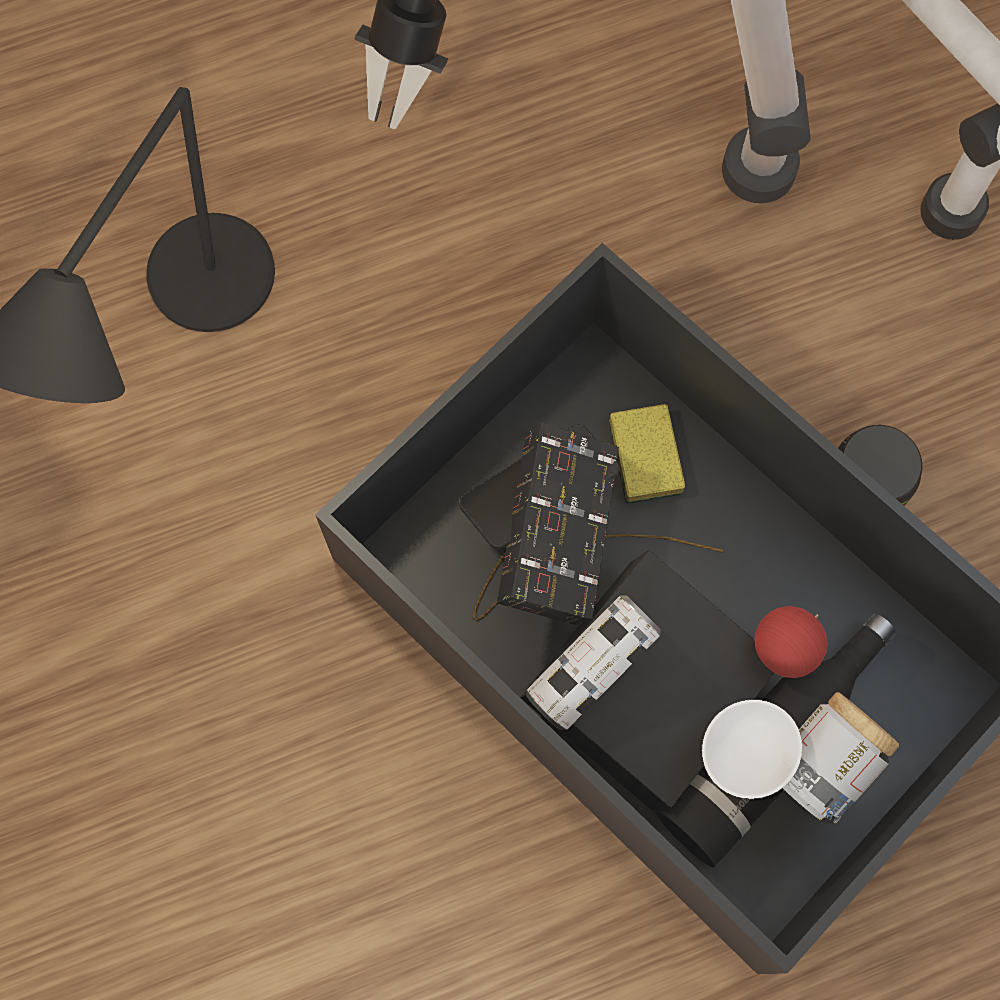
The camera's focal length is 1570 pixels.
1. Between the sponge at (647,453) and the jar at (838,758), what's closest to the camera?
The jar.
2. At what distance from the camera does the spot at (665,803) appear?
1.50 m.
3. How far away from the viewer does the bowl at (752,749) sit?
1.48 m.
